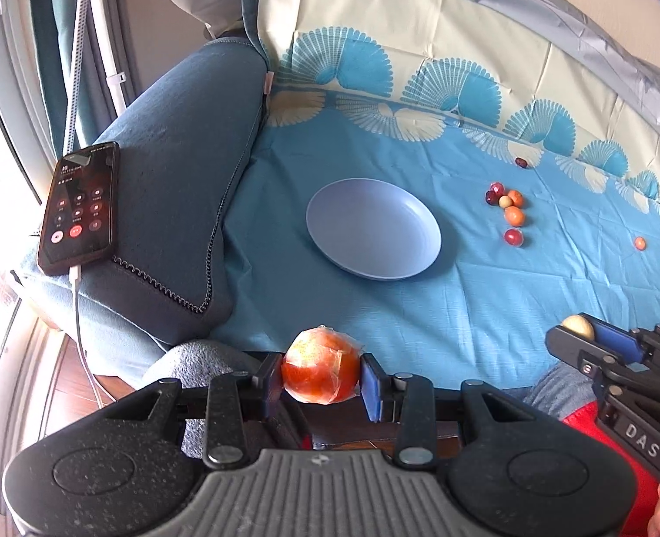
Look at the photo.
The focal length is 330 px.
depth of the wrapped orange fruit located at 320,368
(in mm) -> 132 mm
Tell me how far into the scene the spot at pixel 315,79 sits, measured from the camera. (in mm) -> 665 mm
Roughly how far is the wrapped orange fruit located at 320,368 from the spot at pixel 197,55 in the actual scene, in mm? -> 675 mm
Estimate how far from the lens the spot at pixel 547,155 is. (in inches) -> 28.1 in
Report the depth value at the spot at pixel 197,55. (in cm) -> 52.1 cm
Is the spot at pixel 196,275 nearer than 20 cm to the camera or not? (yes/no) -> no
